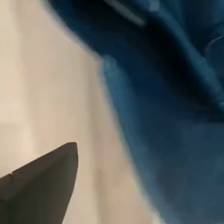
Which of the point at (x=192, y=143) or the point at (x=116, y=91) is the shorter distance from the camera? the point at (x=116, y=91)
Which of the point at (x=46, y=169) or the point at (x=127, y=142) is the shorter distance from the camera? the point at (x=46, y=169)
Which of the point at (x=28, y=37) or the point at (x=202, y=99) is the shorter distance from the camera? the point at (x=202, y=99)
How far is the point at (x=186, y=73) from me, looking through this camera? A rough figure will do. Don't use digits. twelve centimetres
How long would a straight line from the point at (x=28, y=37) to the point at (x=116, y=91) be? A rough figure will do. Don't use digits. ten centimetres
